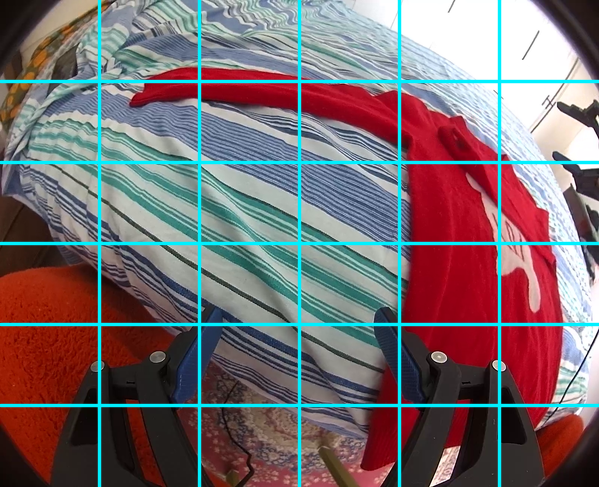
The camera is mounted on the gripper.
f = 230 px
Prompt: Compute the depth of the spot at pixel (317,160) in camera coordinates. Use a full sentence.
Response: The camera is separated from the spot at pixel (317,160) by 17.1 centimetres.

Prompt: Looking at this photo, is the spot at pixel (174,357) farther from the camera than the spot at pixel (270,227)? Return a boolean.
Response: false

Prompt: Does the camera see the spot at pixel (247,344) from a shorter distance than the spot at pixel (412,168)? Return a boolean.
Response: true

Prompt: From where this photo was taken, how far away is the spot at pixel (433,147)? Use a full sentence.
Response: From where the picture was taken, the spot at pixel (433,147) is about 22.1 centimetres away.

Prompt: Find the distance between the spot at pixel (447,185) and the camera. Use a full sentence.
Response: In camera coordinates, the spot at pixel (447,185) has a depth of 18.3 centimetres.

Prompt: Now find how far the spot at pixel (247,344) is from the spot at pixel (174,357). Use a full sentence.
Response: The Euclidean distance from the spot at pixel (174,357) to the spot at pixel (247,344) measures 5.0 centimetres.

